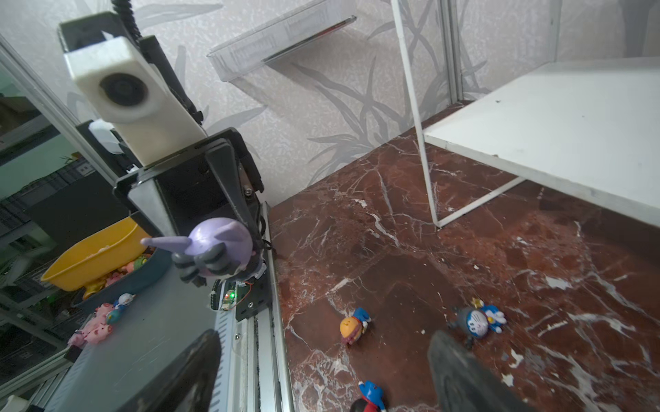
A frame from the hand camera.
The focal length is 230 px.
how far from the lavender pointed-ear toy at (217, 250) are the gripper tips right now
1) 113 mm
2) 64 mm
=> 2
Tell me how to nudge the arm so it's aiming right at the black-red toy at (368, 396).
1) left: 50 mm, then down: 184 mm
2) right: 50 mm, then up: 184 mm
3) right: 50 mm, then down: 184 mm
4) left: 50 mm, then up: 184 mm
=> 3
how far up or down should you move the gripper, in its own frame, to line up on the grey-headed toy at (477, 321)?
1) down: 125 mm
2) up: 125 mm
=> 1
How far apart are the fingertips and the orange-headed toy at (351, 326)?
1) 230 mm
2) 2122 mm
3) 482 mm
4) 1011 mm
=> 1
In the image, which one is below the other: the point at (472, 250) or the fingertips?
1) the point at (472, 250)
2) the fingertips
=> 2
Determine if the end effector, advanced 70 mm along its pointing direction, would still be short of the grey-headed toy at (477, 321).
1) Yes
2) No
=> 1
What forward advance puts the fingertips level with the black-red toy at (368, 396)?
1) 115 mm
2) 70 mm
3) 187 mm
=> 2
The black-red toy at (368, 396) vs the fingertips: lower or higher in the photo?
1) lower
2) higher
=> 1
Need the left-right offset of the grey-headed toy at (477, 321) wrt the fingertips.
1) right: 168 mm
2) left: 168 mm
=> 1
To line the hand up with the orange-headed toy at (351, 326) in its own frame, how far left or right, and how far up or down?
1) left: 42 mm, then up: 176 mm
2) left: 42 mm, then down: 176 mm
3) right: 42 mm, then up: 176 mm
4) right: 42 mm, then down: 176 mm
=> 4
